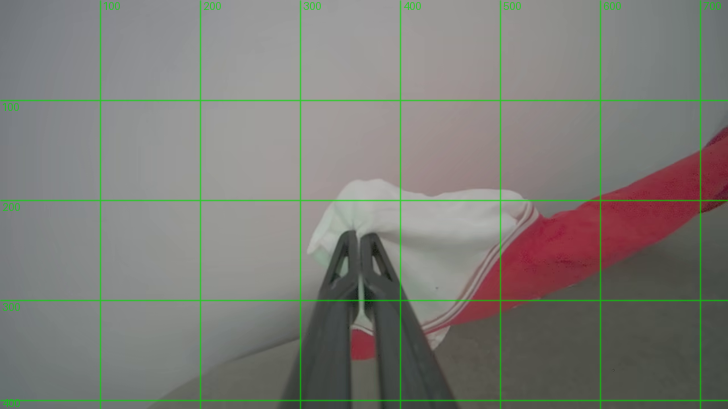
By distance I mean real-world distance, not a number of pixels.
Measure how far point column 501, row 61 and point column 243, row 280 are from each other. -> 427 mm
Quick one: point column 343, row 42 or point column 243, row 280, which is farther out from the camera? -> point column 243, row 280
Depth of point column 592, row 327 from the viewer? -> 279 mm
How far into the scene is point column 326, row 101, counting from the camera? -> 285 mm
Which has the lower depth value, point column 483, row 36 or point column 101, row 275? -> point column 483, row 36
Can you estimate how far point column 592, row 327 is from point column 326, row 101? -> 360 mm
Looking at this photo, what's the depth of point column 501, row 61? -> 294 mm
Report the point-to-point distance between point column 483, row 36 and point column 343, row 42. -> 142 mm
